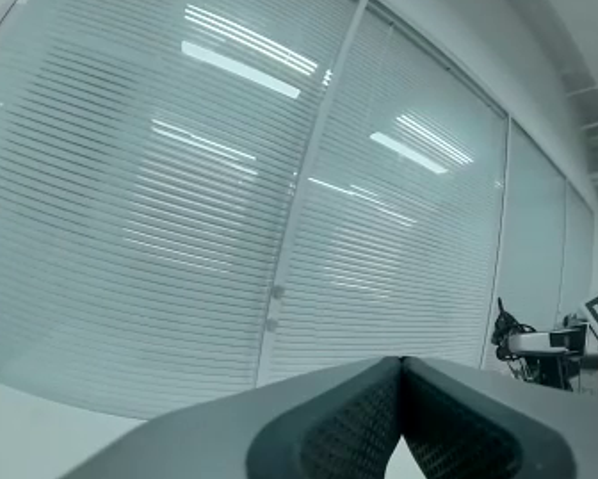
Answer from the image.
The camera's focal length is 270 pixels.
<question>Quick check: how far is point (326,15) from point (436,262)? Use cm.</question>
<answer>119.2</answer>
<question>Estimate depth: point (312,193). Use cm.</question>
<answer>92.4</answer>
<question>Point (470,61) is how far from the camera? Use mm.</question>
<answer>1163</answer>
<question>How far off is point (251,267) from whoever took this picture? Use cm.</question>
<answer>86.3</answer>
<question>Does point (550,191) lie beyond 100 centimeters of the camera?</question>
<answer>Yes.</answer>
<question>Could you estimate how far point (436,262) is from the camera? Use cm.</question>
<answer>110.9</answer>
